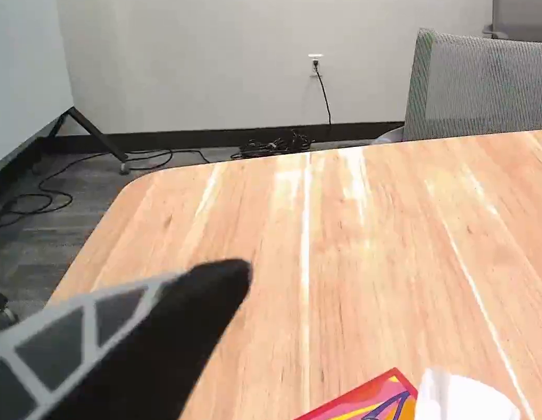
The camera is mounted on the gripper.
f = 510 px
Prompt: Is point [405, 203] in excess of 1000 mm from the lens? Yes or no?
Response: no

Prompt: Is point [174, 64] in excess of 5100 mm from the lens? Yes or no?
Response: no

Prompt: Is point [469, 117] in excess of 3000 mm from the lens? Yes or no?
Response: no

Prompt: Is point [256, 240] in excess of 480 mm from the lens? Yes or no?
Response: yes

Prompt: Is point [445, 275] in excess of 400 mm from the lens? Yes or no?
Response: yes

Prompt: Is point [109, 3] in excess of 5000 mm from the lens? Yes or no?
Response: no

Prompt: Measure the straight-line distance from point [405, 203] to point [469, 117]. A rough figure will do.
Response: 525 mm

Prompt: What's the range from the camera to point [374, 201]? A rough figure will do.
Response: 792 mm

